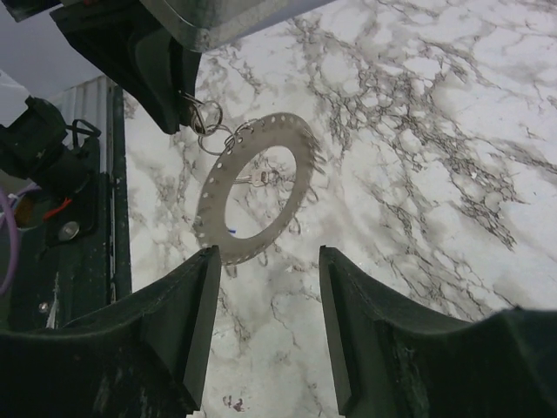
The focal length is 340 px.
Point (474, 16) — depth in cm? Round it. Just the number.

52

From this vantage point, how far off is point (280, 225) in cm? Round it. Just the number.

38

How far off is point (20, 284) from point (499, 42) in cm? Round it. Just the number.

72

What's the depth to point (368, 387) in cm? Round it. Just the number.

7

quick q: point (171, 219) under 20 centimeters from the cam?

no

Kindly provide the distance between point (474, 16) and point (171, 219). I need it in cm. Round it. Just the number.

54

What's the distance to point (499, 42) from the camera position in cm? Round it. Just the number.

47

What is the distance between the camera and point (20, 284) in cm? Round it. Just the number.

42

